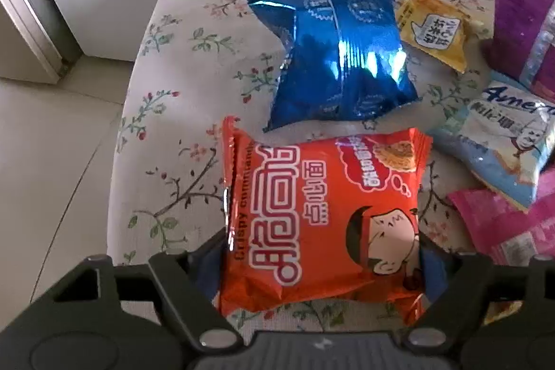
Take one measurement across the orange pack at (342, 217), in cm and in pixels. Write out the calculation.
True span ≈ 6.8 cm
Opposite edges: (226, 216), (417, 219)
Span in pixels = sqrt((417 - 226)^2 + (219 - 216)^2) = 191 px
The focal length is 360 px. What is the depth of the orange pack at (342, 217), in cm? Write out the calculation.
Distance = focal length * true span / span in pixels = 360 * 6.8 / 191 = 12.8 cm
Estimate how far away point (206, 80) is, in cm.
21.1
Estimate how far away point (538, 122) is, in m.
0.16
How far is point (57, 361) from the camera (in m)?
0.04
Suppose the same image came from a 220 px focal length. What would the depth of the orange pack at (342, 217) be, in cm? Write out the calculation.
Distance = focal length * true span / span in pixels = 220 * 6.8 / 191 = 7.8 cm
